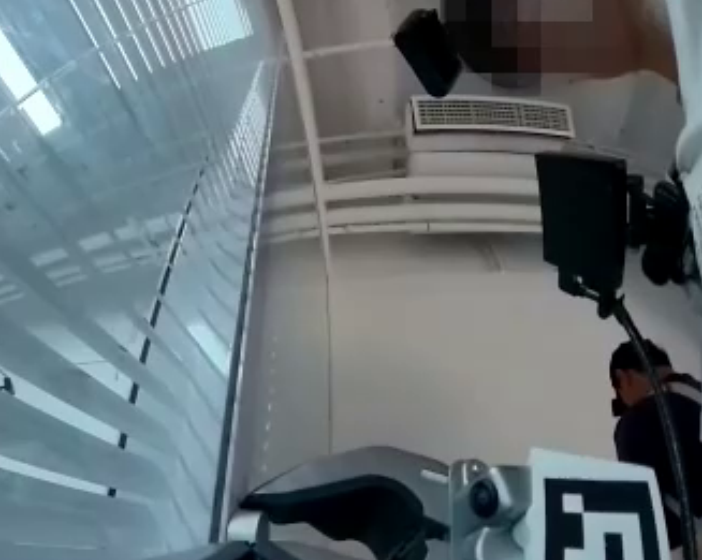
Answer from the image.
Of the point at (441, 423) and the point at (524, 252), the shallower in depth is the point at (441, 423).
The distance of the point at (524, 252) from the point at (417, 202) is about 0.72 meters.
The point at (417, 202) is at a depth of 1.36 meters.
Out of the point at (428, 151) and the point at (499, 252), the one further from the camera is the point at (499, 252).
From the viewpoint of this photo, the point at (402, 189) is 1.29 meters away.
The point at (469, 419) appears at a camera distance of 1.23 meters.
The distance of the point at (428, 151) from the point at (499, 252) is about 0.68 meters.
